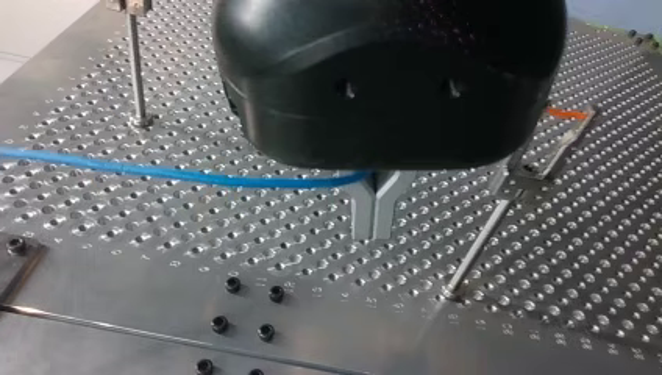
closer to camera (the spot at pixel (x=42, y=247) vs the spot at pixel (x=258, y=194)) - the spot at pixel (x=42, y=247)
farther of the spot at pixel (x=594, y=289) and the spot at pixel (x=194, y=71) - the spot at pixel (x=194, y=71)
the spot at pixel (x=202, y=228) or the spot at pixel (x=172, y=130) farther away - the spot at pixel (x=172, y=130)
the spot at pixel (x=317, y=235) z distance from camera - 0.37 m
